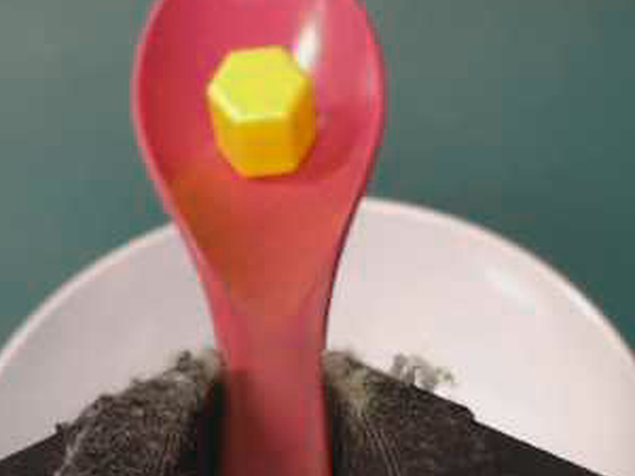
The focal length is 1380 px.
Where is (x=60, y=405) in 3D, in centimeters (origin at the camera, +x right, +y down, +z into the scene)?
(-6.3, 4.1, 33.2)

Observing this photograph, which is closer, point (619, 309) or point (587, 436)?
point (587, 436)

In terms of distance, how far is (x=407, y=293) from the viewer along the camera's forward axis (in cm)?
35.6

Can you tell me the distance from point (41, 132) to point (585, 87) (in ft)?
0.601

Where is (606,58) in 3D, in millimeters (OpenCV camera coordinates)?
(96, -60, 470)

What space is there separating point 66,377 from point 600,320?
0.129 meters

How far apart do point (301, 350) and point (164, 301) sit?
0.634 ft

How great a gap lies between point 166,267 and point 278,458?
0.656 feet

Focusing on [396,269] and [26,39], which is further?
[26,39]

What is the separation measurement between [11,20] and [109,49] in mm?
45

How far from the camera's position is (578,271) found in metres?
0.408

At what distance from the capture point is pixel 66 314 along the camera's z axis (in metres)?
0.337

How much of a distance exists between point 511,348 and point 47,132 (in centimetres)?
20.1

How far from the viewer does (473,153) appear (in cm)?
44.5

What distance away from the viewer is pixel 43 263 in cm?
43.0

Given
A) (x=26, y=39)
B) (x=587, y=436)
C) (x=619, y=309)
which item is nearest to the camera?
(x=587, y=436)

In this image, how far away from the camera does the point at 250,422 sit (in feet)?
0.515

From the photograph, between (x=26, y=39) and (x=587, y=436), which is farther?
(x=26, y=39)

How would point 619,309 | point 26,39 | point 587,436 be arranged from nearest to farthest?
point 587,436, point 619,309, point 26,39

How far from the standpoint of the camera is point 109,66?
492 mm

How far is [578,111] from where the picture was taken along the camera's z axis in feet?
1.489

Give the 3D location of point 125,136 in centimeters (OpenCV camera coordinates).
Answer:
(-6.5, -3.4, 46.7)

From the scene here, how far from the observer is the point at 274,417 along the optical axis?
0.157 metres
